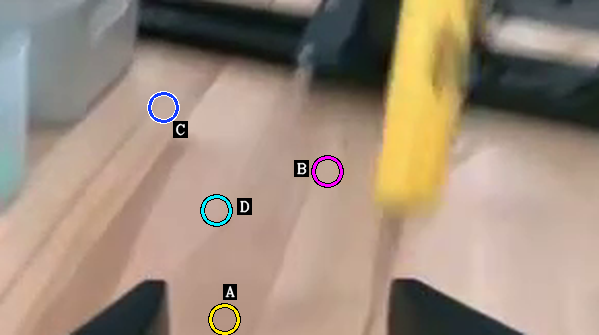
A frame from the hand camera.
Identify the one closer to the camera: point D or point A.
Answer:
Pretty sure it's point A.
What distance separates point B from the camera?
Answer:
Looks like 41.0 cm.
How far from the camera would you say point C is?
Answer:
Its depth is about 44.8 cm.
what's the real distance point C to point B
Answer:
Close to 12.3 cm.
